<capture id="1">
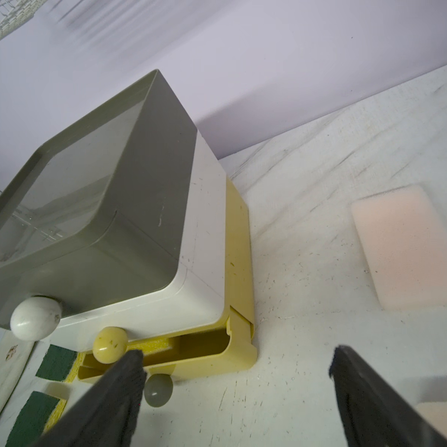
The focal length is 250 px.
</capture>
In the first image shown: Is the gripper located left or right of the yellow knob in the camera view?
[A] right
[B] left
A

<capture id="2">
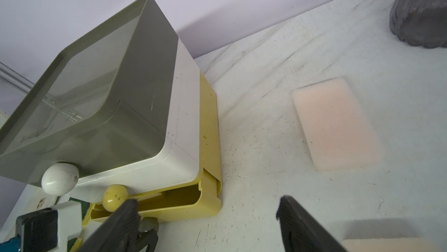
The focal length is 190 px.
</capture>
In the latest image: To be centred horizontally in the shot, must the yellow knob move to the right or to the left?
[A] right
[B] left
A

